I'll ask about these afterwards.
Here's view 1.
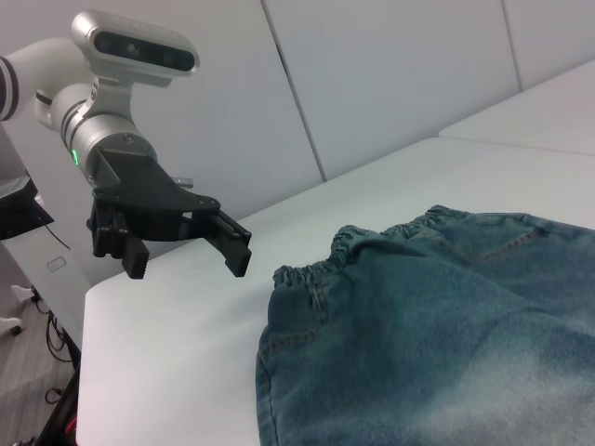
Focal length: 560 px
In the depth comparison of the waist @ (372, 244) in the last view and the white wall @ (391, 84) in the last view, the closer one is the waist.
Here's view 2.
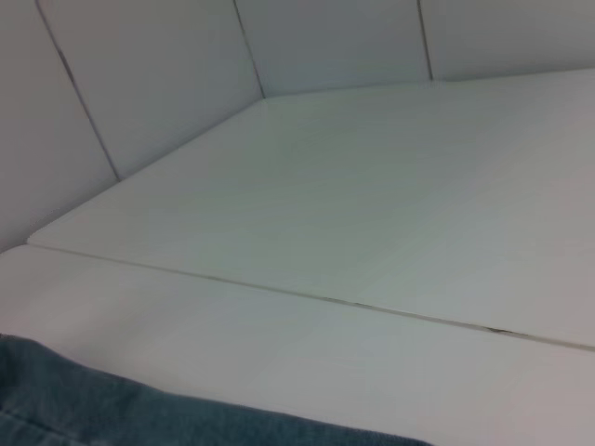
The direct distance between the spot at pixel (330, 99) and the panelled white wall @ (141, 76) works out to 33.7 cm.
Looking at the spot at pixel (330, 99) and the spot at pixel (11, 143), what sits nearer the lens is the spot at pixel (11, 143).
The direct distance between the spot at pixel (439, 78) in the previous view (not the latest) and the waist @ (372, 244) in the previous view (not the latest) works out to 48.3 cm.
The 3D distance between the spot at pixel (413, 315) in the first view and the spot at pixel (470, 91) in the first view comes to 61.0 cm.
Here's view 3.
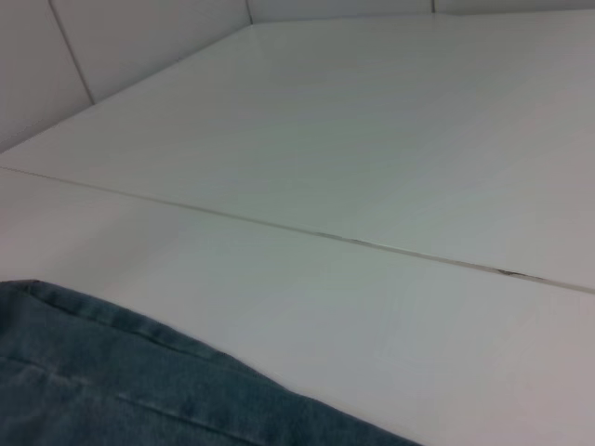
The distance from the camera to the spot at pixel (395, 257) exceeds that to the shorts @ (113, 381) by 5.4 cm.
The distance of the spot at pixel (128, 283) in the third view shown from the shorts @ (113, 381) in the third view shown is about 10.9 cm.
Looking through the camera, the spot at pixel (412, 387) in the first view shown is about 35.8 cm away.
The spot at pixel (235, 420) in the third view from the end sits 39.9 cm from the camera.
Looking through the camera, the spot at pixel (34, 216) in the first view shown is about 147.3 cm away.
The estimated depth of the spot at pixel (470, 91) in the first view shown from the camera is 93.0 cm.
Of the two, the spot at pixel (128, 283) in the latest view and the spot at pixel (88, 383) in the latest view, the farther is the spot at pixel (128, 283) in the latest view.
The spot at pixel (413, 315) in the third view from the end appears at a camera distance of 42.7 cm.
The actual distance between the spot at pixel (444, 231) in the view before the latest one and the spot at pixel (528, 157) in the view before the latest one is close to 16.4 cm.
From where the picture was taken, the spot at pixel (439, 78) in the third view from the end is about 90.4 cm away.
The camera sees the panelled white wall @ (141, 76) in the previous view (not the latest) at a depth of 91.6 cm.
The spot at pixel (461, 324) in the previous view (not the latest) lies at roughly 39.1 cm from the camera.
